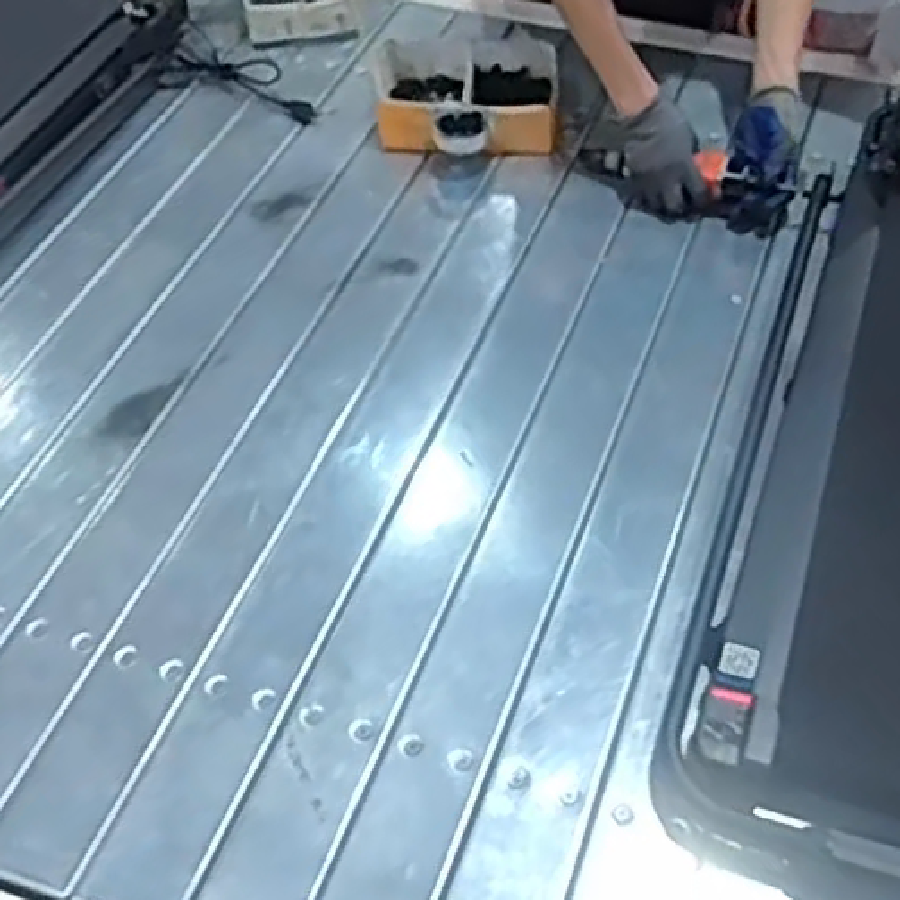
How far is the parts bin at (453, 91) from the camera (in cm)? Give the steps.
Edge pixels: (377, 93), (557, 93)
True span ≈ 25.8 cm
Apparent span = 557 − 377 = 180 px
Focal length ≈ 1130 px
Distance from the camera = focal length × true span / apparent span = 1130 × 25.8 / 180 = 162.0 cm
